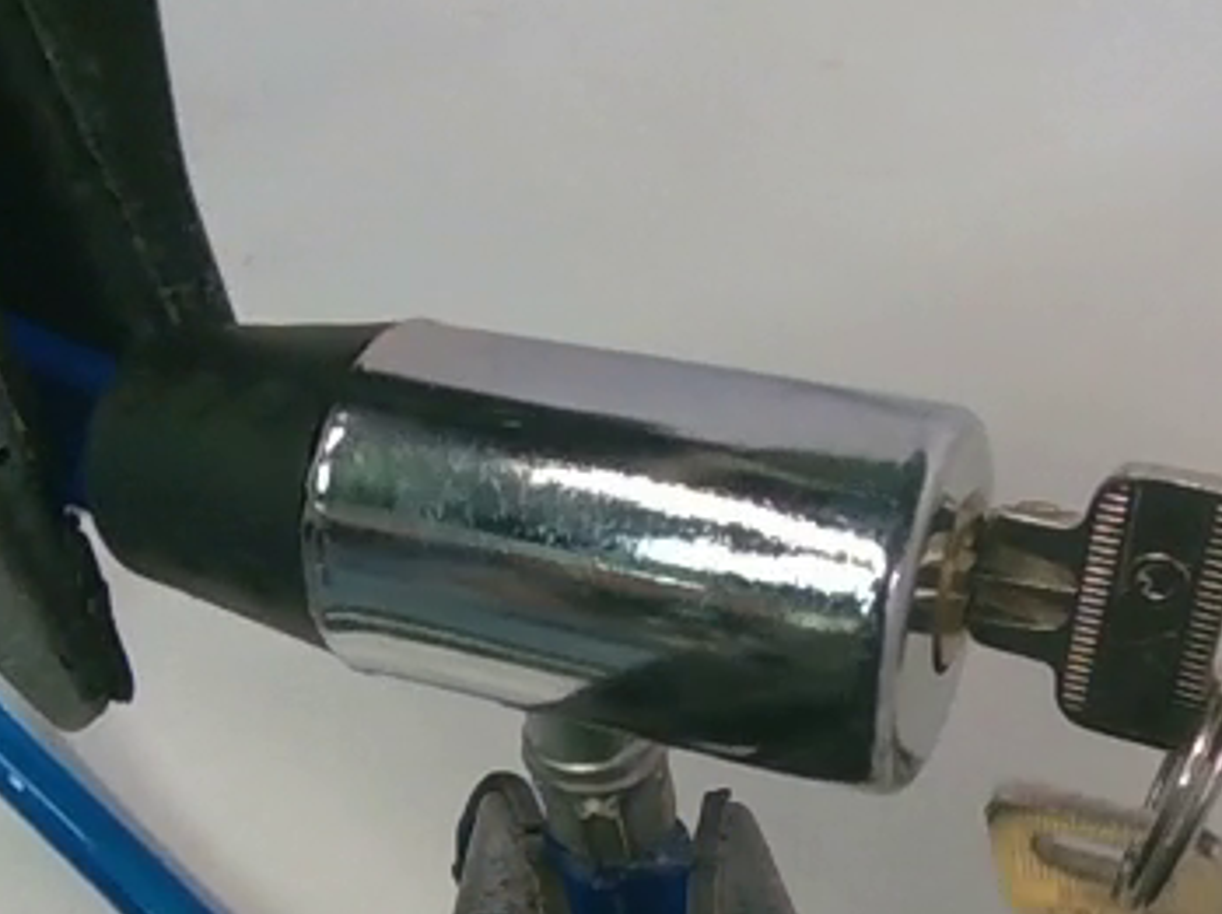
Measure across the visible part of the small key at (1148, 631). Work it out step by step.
Real size: about 1.6 cm
Endpoints: (1123, 735), (1187, 477)
Size in the image = sqrt((1187 - 1123)^2 + (735 - 477)^2) = 266 px
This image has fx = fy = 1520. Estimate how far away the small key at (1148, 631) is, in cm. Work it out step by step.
Distance from the camera = focal length * real size / size in the image = 1520 * 1.6 / 266 = 9.1 cm
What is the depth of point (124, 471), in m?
0.107
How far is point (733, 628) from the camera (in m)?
0.092
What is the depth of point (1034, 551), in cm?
9.1
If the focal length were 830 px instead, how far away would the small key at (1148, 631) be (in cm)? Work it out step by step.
Distance from the camera = focal length * real size / size in the image = 830 * 1.6 / 266 = 5.0 cm
